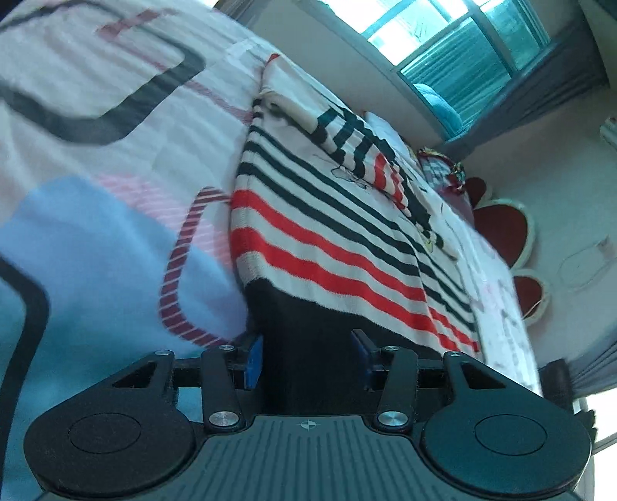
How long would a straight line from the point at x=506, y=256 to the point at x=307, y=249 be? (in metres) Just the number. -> 1.971
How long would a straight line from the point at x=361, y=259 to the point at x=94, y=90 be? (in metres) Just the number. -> 0.257
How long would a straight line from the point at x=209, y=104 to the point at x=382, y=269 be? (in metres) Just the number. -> 0.223
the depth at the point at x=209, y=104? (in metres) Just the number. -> 0.214
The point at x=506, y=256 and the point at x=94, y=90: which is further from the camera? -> point at x=506, y=256
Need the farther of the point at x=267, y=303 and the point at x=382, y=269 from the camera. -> point at x=382, y=269
